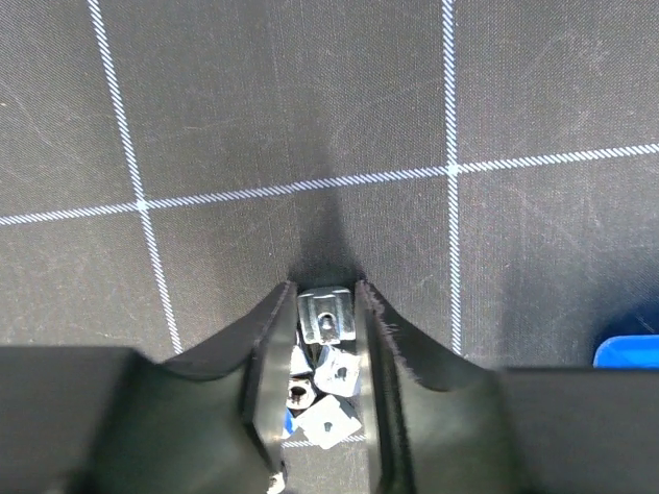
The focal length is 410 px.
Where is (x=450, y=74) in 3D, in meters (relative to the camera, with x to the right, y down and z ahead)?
(0.038, -0.055, 0.128)

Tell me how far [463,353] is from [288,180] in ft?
0.31

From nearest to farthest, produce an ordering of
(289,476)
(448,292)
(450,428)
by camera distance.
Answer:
(450,428), (448,292), (289,476)

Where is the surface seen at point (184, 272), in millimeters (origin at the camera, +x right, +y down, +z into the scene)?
(-54, 9, 150)

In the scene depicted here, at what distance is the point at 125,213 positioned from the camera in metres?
0.14

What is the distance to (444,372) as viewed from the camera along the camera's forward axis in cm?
7.2

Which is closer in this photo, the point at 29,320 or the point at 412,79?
the point at 412,79

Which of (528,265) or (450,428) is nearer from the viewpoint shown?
(450,428)

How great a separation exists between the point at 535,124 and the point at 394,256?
2.50 inches

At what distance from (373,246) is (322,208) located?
0.074 ft

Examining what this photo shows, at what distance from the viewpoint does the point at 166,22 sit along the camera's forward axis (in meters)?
0.13

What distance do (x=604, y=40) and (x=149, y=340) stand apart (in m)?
0.19

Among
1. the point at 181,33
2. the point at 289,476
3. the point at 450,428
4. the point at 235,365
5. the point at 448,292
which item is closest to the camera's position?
the point at 450,428

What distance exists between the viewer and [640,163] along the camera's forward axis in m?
0.13

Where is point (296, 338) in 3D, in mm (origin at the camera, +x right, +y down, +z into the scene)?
(-12, 34, 151)

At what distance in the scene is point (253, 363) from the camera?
0.255ft

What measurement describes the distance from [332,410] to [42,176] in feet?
0.45

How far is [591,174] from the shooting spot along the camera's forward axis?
0.445 ft

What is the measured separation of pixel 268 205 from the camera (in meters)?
0.14

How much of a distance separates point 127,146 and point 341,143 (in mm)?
72

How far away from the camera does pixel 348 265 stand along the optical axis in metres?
0.15

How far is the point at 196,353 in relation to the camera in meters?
0.08

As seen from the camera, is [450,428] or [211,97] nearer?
[450,428]
